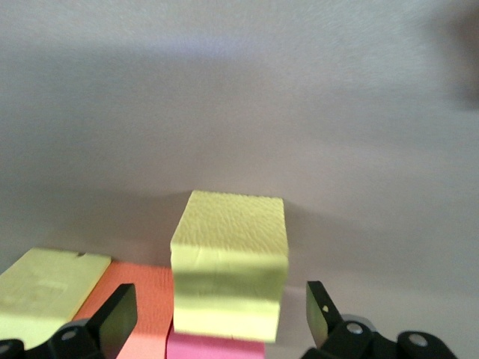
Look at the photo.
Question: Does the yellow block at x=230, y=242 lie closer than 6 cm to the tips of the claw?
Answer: yes

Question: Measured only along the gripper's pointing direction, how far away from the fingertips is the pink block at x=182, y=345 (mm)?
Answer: 6 mm

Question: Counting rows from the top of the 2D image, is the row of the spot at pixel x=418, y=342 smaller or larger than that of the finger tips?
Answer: larger

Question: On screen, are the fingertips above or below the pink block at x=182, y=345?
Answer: above

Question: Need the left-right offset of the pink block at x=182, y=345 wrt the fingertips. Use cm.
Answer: left 2.5 cm

